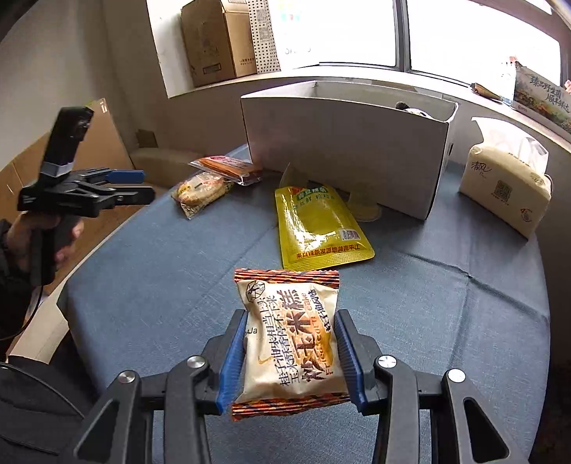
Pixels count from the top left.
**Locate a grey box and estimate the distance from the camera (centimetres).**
column 344, row 149, 27.0 cm

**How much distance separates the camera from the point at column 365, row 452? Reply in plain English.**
Roughly 9.7 cm from the viewpoint.

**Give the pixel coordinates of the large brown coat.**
I don't see any large brown coat in this image.

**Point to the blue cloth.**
column 450, row 297

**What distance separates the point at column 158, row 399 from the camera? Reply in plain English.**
That's 5.7 cm.

